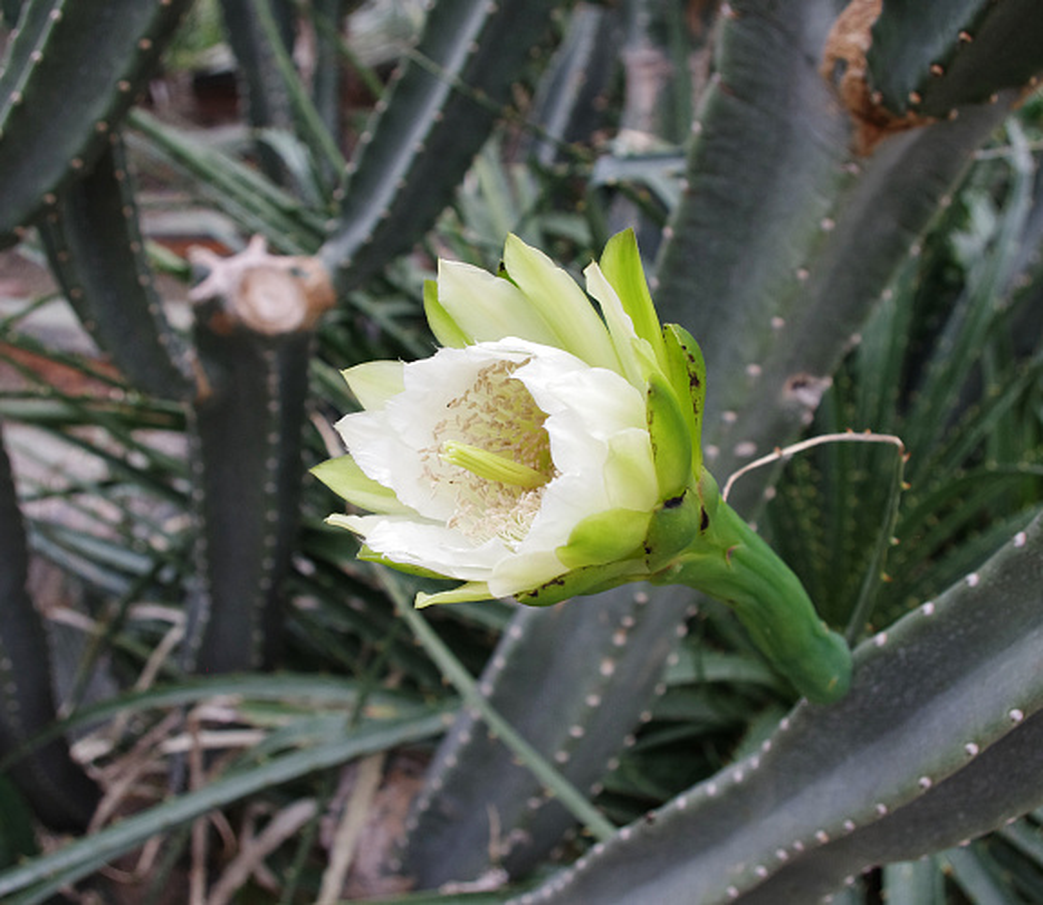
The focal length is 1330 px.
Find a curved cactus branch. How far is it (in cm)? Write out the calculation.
Position in the image: (114, 277)
Endpoints: (78, 181), (162, 397)
Size in pixels = √((162 - 78)² + (397 - 181)²) = 232 px
Real size ≈ 11.1 cm
Depth = focal length × real size / size in pixels = 1330 × 11.1 / 232 = 63.6 cm
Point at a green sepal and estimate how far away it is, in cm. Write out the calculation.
Position in the image: (687, 382)
Endpoints: (676, 324), (701, 469)
Size in pixels = √((701 - 676)² + (469 - 324)²) = 147 px
Real size ≈ 3.7 cm
Depth = focal length × real size / size in pixels = 1330 × 3.7 / 147 = 33.5 cm
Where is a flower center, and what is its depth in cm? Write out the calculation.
Position in the image: (493, 457)
Endpoints: (491, 538), (495, 362)
Size in pixels = √((495 - 491)² + (538 - 362)²) = 176 px
Real size ≈ 4.5 cm
Depth = focal length × real size / size in pixels = 1330 × 4.5 / 176 = 34.0 cm
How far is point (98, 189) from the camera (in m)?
0.627
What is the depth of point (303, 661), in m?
0.890
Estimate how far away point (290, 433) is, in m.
0.721
